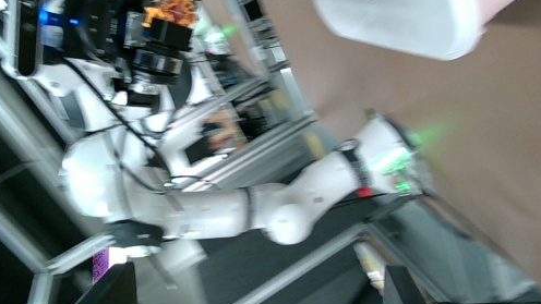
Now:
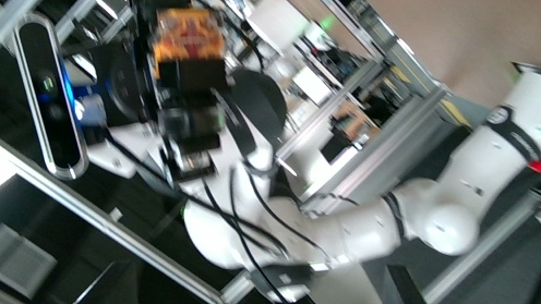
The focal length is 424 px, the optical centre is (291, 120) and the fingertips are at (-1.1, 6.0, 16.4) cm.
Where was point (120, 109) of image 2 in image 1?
[84, 41]
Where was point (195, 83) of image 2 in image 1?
[171, 39]
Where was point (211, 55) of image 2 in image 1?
[185, 25]
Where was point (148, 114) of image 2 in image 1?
[115, 51]
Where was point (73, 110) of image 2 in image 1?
[40, 30]
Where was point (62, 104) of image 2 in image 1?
[35, 22]
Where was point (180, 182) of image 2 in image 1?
[127, 106]
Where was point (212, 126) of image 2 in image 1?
[172, 70]
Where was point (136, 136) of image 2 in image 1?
[84, 67]
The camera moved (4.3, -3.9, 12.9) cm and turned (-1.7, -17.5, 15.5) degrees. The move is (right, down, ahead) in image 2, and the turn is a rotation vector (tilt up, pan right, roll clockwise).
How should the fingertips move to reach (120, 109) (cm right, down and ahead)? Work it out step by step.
In image 1: (84, 41)
Lens distortion: small
Corrected for the turn = (84, 41) rotated by (1.7, 17.5, -15.5) degrees = (212, 73)
Disparity in x = 212 - 120 = 92 px
Pixels from centre = 212 - 291 = -79 px
Depth = (focal length * move right - pixels from centre * move ahead) / disparity = (424 * 4.3 - (-79) * 12.9) / 92 = (1823.2 - (-1019.1)) / 92 = 2842.3 / 92 = 30.9 cm
Right of the camera = (x - centre x) * depth / focal length = (120 - 291) * 30.9 / 424 = -12.5 cm
Down from the camera = (y - centre y) * depth / focal length = (109 - 120) * 30.9 / 424 = -0.8 cm
Offset = (right, down, depth) - fingertips = (-12.5, -0.8, 30.9) - (-1.1, 6.0, 16.4) = (-11.4, -6.8, 14.5) cm
Between the fingers? no
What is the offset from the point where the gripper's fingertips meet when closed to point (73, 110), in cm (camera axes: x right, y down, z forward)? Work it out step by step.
In image 1: (40, 30)
Lens distortion: small
Corrected for the turn = (40, 30) rotated by (1.7, 17.5, -15.5) degrees = (176, 75)
Disparity in x = 176 - 73 = 103 px
Pixels from centre = 176 - 291 = -115 px
Depth = (focal length * move right - pixels from centre * move ahead) / disparity = (424 * 4.3 - (-115) * 12.9) / 103 = (1823.2 - (-1483.5)) / 103 = 3306.7 / 103 = 32.1 cm
Right of the camera: about -16.7 cm
Down from the camera: about -0.8 cm
Offset = (right, down, depth) - fingertips = (-16.7, -0.8, 32.1) - (-1.1, 6.0, 16.4) = (-15.6, -6.8, 15.7) cm
Between the fingers? no
